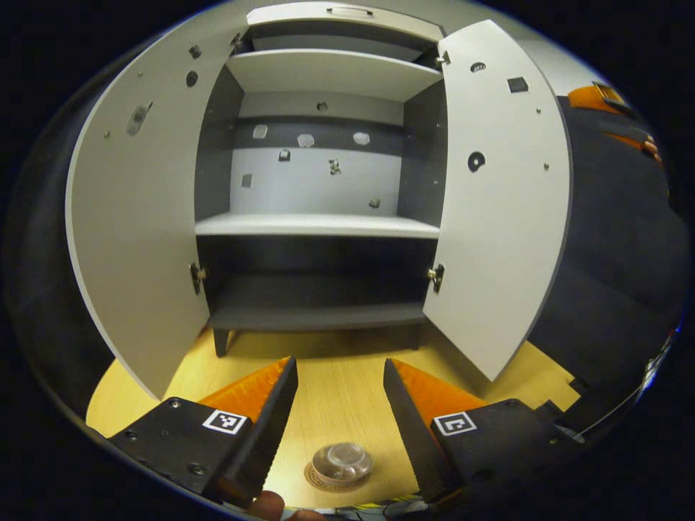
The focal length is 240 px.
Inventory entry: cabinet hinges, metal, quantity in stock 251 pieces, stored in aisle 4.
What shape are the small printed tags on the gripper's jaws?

square

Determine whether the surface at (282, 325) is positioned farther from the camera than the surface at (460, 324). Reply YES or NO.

YES

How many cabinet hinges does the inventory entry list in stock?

251 pieces

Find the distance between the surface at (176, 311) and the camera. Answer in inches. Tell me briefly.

Its depth is about 9.9 inches.

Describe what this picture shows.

A gripper with black and orange jaws faces an open, empty-looking cabinet with white doors, with a small clear dish on the wooden surface in front of it.

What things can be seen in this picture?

an open cabinet, shelves, gripper jaws, a small clear dish, a wooden surface

